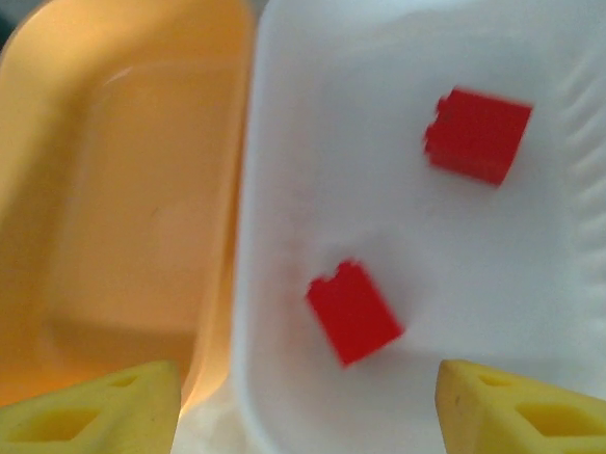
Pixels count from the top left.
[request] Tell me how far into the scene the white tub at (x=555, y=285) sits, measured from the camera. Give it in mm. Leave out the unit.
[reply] 196
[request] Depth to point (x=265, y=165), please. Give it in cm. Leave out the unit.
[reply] 19.3
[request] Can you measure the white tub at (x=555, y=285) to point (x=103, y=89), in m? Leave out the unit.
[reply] 0.309
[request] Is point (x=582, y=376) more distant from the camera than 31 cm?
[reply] no
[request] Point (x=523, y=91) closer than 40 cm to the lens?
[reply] yes
